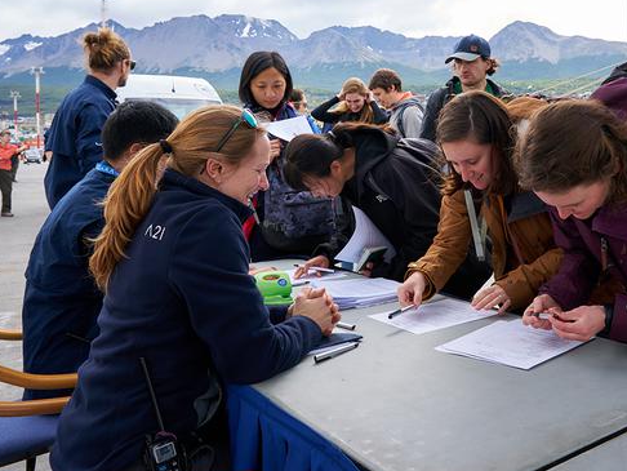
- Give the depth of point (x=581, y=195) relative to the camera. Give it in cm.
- Approx. 156.1 centimeters.
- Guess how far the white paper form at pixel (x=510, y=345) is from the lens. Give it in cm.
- Approx. 169.9 centimeters.
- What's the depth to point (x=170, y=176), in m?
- Approx. 1.698 meters.
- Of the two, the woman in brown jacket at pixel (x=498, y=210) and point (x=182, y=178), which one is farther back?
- The woman in brown jacket at pixel (x=498, y=210).
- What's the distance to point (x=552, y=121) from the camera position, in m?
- Approx. 1.557 meters.
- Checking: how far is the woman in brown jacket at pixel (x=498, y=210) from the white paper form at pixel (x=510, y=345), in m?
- Approx. 0.506 meters.
